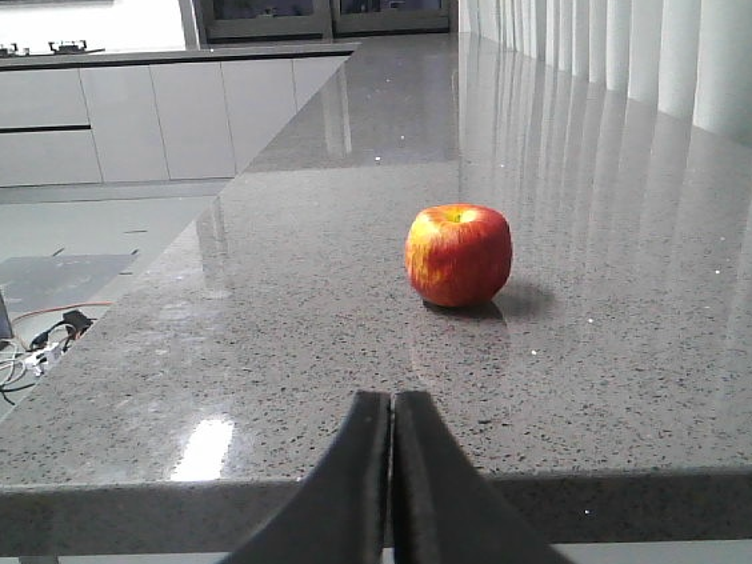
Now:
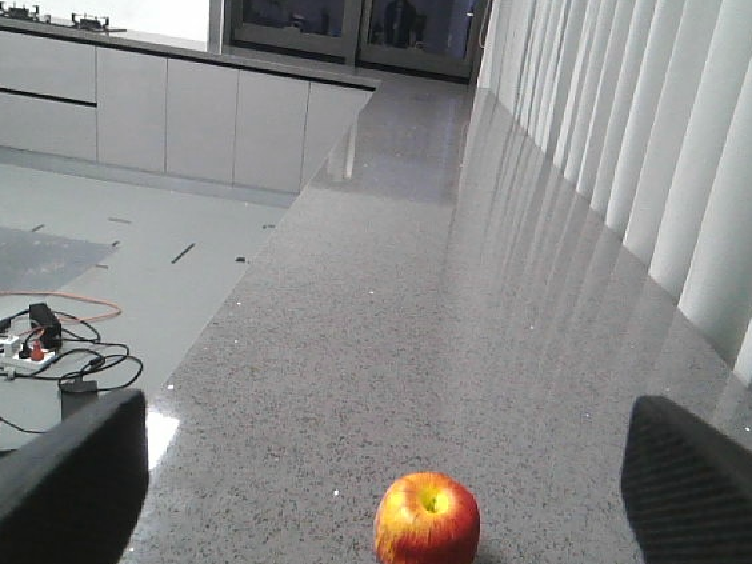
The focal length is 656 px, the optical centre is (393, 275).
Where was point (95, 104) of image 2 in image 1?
[89, 126]
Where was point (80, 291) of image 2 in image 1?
[109, 296]
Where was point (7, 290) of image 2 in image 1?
[40, 308]
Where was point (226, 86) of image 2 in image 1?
[210, 81]
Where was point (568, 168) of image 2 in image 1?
[561, 61]
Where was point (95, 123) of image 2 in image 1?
[93, 145]
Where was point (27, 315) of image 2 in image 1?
[62, 325]
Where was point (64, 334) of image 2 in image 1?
hidden
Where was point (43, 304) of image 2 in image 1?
[76, 311]
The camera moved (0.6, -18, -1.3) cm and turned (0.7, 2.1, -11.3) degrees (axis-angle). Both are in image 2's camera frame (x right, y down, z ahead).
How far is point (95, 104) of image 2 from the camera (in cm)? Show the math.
In image 1: (89, 126)
Lens distortion: small
Corrected for the turn = (89, 126) rotated by (-0.7, -2.1, 11.3) degrees = (96, 72)
Shift in y = 72 − 104 = -32 px
Pixels from centre = 72 − 275 = -203 px
Depth = (focal length × move down − pixels from centre × move ahead) / shift = (656 × (-18) − (-203) × (-1.3)) / (-32) = (-11808 − 263.9) / (-32) = -12071.9 / (-32) = 377.2 cm
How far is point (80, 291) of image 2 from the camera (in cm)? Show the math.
In image 1: (109, 296)
Lens distortion: small
Corrected for the turn = (109, 296) rotated by (-0.7, -2.1, 11.3) degrees = (81, 245)
Shift in y = 245 − 291 = -46 px
Pixels from centre = 245 − 275 = -30 px
Depth = (focal length × move down − pixels from centre × move ahead) / shift = (656 × (-18) − (-30) × (-1.3)) / (-46) = (-11808 − 39) / (-46) = -11847 / (-46) = 257.5 cm
